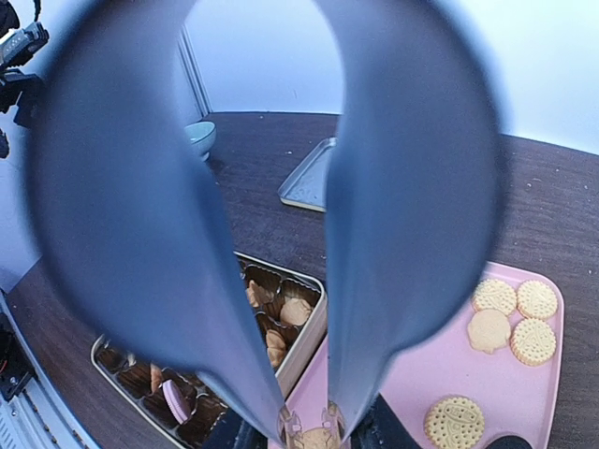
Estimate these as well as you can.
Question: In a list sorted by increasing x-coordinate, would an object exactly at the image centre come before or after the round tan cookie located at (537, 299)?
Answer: Before

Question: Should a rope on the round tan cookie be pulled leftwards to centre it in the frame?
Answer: Yes

